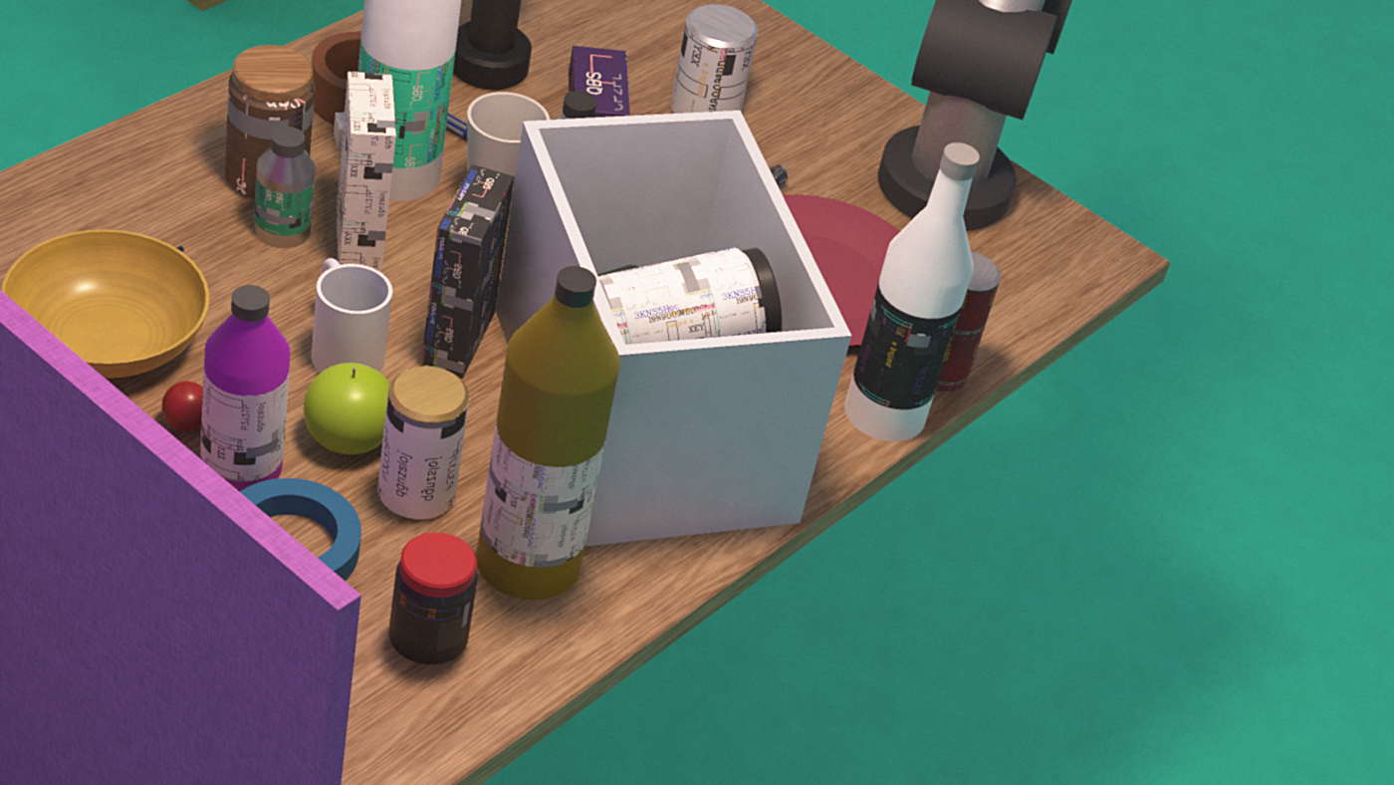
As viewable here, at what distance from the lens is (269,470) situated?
2058 mm

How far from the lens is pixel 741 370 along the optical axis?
1987 millimetres

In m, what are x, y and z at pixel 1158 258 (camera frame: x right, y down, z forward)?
(0.469, -0.136, 2.506)

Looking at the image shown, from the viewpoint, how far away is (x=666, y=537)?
2104mm

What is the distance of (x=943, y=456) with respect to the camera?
136.93 inches

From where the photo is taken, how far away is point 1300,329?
12.552 ft

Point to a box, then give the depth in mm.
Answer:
[365, 169], 2203 mm

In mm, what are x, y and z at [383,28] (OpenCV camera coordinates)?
(-285, -331, 2246)

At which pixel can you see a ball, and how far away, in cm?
[183, 405], 207.3 cm

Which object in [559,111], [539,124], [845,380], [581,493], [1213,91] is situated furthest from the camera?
[1213,91]

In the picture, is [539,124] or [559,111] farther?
[559,111]

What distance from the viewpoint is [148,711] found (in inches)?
71.44

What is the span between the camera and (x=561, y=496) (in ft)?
6.390

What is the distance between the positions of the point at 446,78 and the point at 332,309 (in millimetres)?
296

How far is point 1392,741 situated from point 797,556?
32.00 inches

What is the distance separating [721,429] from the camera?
2030 millimetres

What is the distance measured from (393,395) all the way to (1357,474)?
2005 millimetres

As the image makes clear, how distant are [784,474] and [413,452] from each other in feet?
1.036

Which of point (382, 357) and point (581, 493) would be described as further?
point (382, 357)
